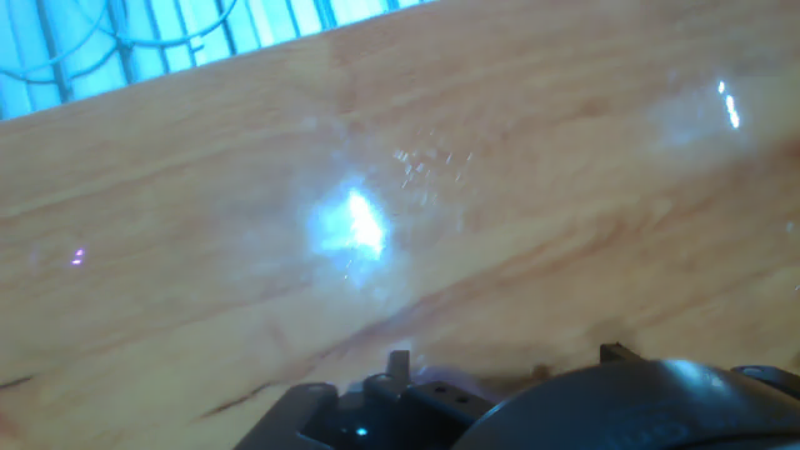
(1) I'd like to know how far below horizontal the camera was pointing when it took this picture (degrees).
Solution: 82 deg
